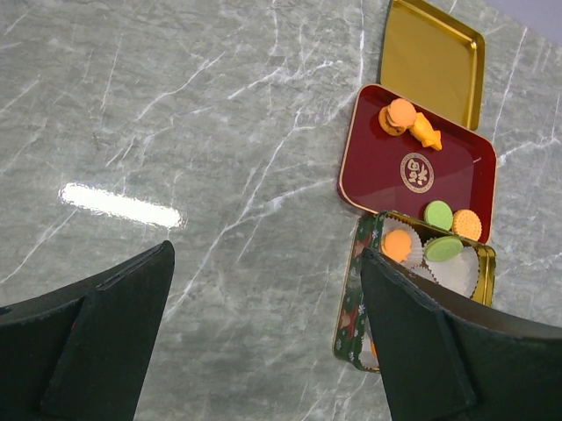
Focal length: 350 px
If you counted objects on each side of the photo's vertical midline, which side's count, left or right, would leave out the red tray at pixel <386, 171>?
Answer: left
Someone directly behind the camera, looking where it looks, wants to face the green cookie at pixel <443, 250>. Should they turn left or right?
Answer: right
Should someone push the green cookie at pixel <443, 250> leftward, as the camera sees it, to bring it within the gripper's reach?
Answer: yes
